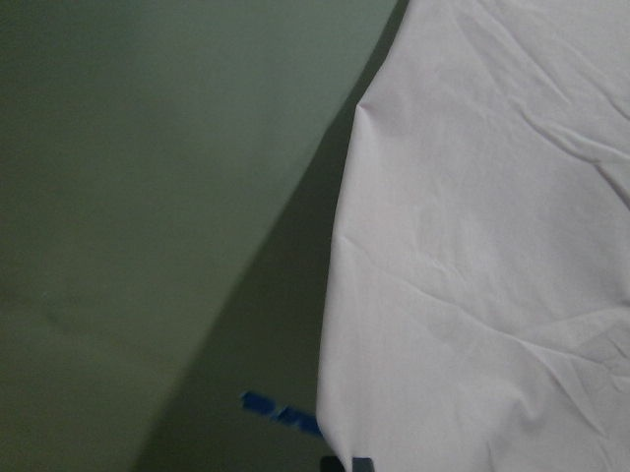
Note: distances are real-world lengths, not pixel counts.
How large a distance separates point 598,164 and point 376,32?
6.08 inches

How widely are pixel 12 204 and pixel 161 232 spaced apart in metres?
0.076

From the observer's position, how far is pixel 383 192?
0.257 m

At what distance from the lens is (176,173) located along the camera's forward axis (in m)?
0.244

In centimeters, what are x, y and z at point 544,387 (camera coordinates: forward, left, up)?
(27.2, -13.6, -8.9)

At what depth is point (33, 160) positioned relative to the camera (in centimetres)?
23.4

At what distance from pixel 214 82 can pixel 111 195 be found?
81 millimetres

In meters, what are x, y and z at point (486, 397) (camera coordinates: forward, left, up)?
(0.265, -0.099, -0.092)

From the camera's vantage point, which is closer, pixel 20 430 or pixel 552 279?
pixel 20 430

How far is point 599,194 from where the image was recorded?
27.6cm

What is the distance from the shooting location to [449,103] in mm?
261

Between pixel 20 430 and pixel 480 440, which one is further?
pixel 480 440

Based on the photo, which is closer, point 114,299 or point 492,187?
point 114,299

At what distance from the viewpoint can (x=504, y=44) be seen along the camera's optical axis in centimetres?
26.4

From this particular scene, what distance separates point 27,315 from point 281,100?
0.174 m

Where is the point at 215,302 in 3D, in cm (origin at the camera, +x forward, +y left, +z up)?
(24.9, 5.5, -3.5)

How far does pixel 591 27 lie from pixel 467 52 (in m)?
0.081

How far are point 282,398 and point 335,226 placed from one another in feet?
0.329

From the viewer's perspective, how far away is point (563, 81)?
0.886 ft

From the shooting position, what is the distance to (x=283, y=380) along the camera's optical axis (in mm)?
255

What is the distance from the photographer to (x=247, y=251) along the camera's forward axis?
0.821ft
